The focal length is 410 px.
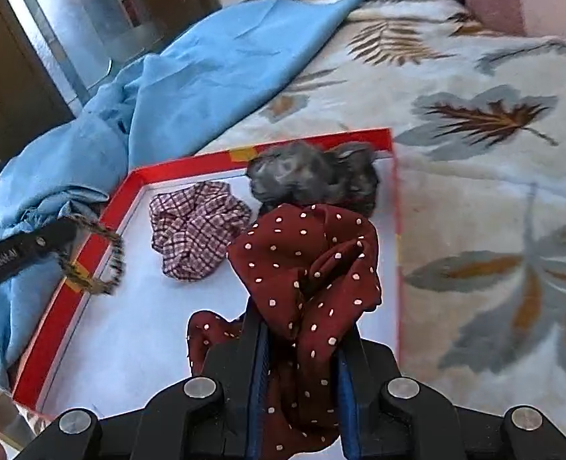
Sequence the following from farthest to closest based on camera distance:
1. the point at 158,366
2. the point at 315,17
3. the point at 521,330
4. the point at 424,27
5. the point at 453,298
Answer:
the point at 315,17 → the point at 424,27 → the point at 158,366 → the point at 453,298 → the point at 521,330

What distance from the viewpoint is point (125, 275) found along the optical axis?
32.8cm

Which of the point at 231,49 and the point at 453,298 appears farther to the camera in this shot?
the point at 231,49

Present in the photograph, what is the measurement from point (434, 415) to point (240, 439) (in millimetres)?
35

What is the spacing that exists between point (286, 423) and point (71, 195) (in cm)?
37.6

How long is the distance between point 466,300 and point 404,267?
5.0 centimetres

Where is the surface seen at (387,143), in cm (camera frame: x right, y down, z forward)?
(8.6, -7.1, 32.4)

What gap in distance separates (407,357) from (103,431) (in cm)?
18.6

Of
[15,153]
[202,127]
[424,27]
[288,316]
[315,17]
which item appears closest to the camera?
[288,316]

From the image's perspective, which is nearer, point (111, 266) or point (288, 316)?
point (288, 316)

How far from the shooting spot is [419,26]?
517 millimetres

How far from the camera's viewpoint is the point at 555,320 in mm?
197

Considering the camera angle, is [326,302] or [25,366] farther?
[25,366]

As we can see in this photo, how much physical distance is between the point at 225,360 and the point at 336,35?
578 millimetres

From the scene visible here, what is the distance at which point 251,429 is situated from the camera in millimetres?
69

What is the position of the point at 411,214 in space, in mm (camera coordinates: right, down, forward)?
(95, -11, 292)

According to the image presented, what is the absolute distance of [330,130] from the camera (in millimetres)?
399

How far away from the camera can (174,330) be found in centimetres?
27.3

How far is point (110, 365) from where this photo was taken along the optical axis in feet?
0.883

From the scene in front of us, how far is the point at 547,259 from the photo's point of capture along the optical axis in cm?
22.4

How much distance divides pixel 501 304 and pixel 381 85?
30.4 cm

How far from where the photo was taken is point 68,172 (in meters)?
0.403

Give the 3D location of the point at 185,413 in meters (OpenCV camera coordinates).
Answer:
(-0.018, 0.034, 0.068)
